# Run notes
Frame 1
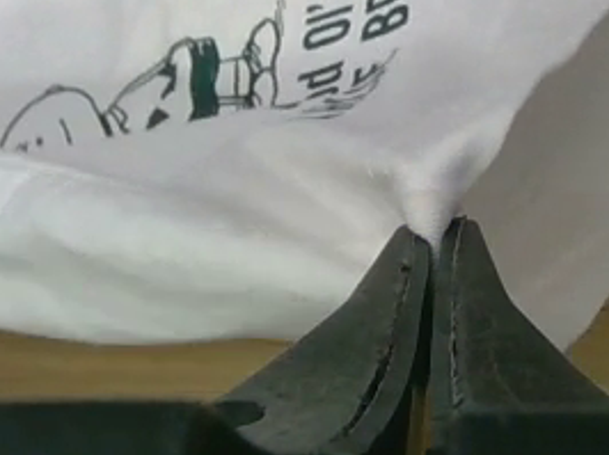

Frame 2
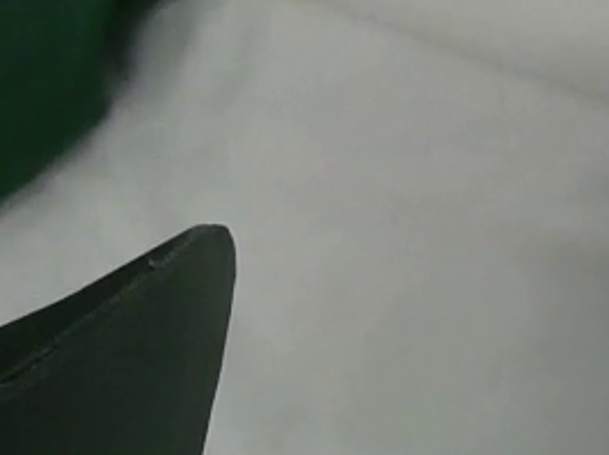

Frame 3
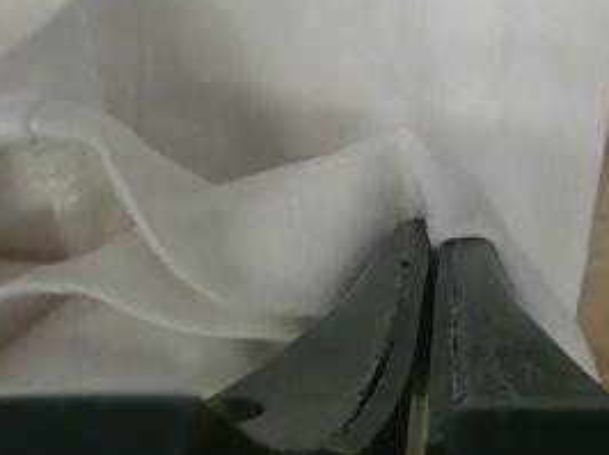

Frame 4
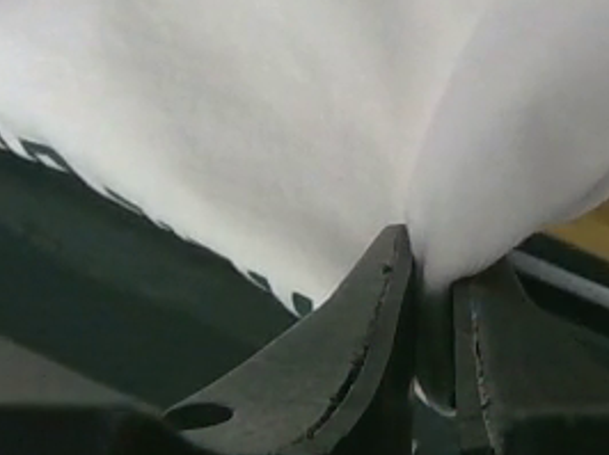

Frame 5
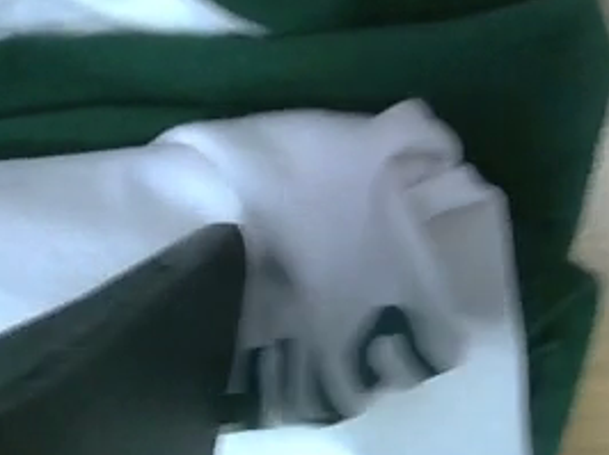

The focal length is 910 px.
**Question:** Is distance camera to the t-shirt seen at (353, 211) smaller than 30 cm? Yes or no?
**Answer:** Yes

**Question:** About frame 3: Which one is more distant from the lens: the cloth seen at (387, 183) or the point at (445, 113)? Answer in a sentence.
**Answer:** The point at (445, 113) is more distant.

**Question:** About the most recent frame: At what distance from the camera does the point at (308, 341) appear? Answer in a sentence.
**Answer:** The depth is 15.6 cm.

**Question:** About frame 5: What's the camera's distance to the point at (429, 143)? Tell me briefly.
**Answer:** Around 16.1 cm.

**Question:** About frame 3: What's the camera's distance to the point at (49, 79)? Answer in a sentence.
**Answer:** The camera is 16.1 cm from the point at (49, 79).

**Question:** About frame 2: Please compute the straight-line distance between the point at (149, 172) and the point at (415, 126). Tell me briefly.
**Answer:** 9.1 cm or so.

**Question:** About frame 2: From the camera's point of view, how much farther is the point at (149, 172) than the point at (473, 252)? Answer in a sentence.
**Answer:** It's 5.4 cm farther away.

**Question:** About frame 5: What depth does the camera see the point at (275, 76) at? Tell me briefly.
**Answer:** 17.4 cm or so.

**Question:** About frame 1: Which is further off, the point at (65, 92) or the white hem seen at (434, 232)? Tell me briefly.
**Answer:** the point at (65, 92)

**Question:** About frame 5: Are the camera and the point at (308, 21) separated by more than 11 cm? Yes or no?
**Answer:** Yes

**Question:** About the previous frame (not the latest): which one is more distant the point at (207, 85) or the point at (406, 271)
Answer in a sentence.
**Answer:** I think the point at (207, 85).

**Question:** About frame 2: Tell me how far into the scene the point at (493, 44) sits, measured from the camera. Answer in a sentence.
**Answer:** The point at (493, 44) sits about 22.8 cm away.

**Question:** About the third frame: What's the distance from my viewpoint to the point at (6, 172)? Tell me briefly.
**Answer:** Looks like 16.4 cm.

